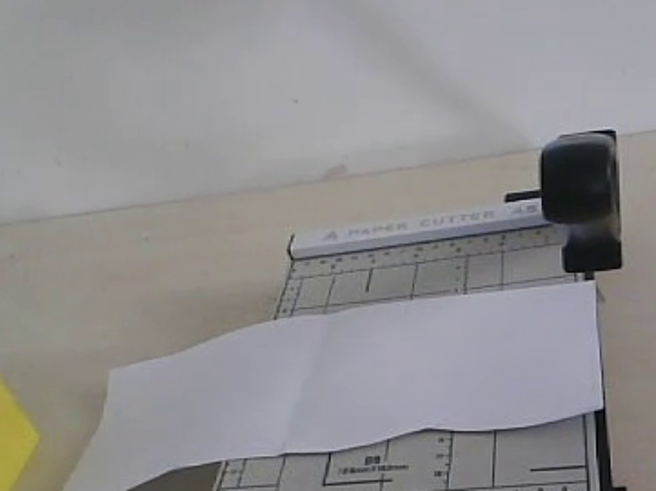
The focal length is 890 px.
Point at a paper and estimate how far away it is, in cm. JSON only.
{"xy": [506, 359], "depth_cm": 43.6}
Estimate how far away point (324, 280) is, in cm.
52.9
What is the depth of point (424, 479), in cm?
39.5
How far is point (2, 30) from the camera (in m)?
0.654
